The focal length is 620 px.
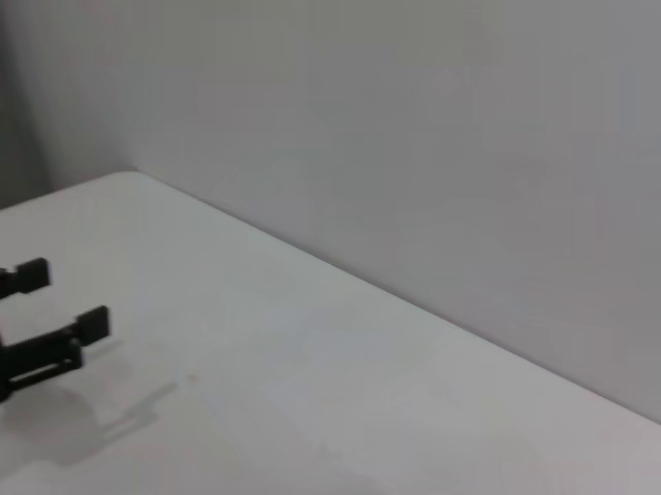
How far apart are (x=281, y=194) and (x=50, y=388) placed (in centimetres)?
23.6

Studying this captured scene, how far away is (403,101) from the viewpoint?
1.335 ft

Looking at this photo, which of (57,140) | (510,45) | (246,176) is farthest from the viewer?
(57,140)

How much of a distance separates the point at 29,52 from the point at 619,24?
0.669 meters

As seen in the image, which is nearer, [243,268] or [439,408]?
[439,408]

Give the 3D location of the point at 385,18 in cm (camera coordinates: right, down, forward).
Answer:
(3.0, -14.3, 38.8)

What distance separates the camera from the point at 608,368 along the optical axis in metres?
0.399

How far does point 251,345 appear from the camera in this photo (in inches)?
17.79

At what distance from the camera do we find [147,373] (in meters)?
0.426

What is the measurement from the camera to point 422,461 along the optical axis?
14.45 inches

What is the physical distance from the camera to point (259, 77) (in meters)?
0.493

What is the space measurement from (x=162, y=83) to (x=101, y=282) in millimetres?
196

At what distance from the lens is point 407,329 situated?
1.546 feet

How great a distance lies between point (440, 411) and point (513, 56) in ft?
0.719

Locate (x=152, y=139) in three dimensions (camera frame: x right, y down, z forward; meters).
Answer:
(-0.190, -0.112, 0.644)

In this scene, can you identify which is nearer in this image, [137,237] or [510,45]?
[510,45]

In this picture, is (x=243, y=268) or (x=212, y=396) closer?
(x=212, y=396)

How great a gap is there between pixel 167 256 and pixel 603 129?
0.372m

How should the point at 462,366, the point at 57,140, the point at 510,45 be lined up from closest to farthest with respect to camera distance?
the point at 510,45, the point at 462,366, the point at 57,140

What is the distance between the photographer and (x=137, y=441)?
0.377 m

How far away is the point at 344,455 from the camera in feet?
1.214

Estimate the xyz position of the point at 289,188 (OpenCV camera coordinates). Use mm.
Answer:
(-41, -52, 531)

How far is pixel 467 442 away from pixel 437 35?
0.799 feet
